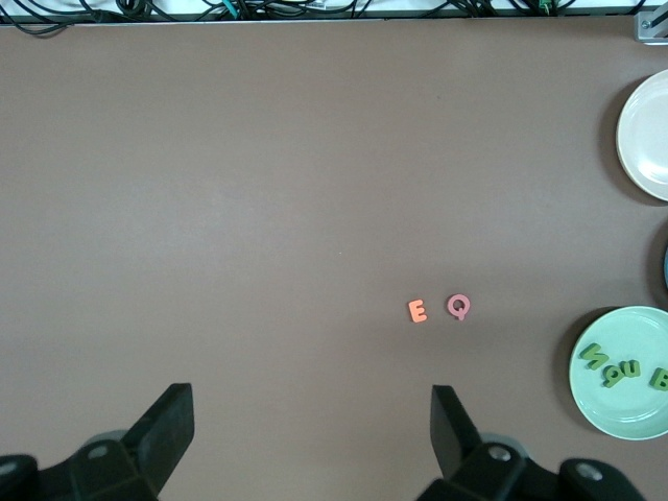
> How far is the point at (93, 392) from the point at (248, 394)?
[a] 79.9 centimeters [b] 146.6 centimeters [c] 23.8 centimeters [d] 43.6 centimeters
c
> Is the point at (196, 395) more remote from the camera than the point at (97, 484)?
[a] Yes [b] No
a
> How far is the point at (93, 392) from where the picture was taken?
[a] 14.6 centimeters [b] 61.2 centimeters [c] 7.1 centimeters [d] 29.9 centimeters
b
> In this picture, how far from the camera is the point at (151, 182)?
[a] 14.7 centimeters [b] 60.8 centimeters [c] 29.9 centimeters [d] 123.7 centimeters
b
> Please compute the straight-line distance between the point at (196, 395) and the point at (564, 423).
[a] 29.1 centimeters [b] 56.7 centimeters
b
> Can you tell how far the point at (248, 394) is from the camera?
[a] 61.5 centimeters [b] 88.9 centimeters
a
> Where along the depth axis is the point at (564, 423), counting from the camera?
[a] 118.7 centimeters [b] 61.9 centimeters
b
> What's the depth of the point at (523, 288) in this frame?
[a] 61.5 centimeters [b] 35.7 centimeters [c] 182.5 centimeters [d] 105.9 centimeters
a
